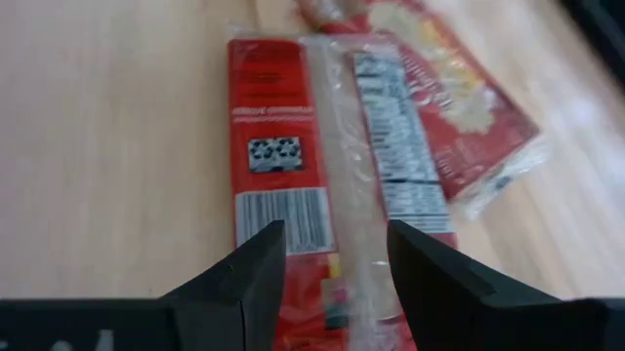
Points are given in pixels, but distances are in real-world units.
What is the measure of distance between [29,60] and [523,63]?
0.38 m

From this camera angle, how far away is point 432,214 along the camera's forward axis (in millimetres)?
145

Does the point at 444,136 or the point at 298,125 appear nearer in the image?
the point at 298,125

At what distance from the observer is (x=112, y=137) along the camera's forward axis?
13.7 centimetres

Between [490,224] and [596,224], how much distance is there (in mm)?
113

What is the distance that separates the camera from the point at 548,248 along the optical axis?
0.21 meters

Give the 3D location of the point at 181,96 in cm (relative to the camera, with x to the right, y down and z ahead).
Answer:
(-6.5, -4.1, 15.8)

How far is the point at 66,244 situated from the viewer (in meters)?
0.11

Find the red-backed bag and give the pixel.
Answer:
(283, 167)

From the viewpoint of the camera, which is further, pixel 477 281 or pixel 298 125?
pixel 298 125

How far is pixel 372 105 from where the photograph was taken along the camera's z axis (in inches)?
6.44

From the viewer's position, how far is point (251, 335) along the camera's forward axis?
0.209 feet

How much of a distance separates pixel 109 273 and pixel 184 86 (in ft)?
0.31

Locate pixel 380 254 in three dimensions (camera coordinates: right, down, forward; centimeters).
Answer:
(2.9, 3.2, 12.9)

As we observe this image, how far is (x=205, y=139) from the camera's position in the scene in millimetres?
153

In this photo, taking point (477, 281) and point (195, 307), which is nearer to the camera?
point (195, 307)

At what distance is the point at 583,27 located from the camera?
368mm

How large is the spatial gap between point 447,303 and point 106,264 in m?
0.12
